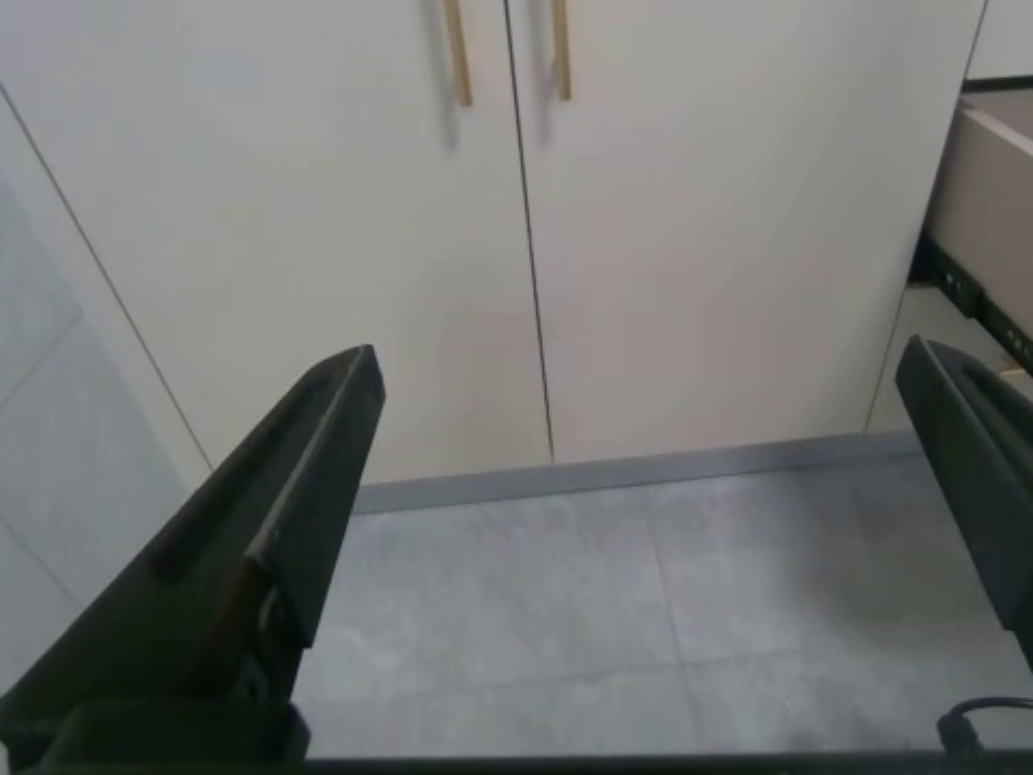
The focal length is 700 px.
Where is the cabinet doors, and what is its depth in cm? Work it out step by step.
Pixel: (511, 214)
Endpoints: (90, 249), (523, 205)
Apparent size = √((523 - 90)² + (249 - 205)²) = 435 px
Actual size ≈ 38.1 cm
Depth = focal length × actual size / apparent size = 700 × 38.1 / 435 = 61.3 cm
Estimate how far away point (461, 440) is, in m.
0.82
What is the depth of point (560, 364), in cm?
76.5
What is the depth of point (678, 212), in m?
0.66
